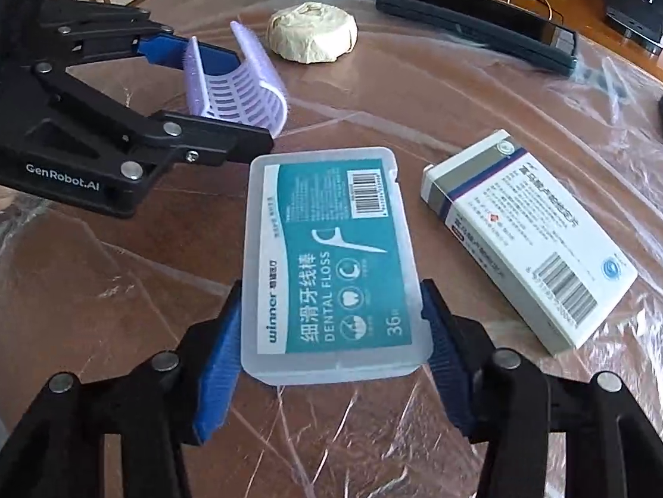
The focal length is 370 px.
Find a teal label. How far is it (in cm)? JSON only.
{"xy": [332, 253], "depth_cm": 10.9}
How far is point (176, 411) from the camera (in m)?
0.063
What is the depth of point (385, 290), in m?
0.102
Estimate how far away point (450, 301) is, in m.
0.133
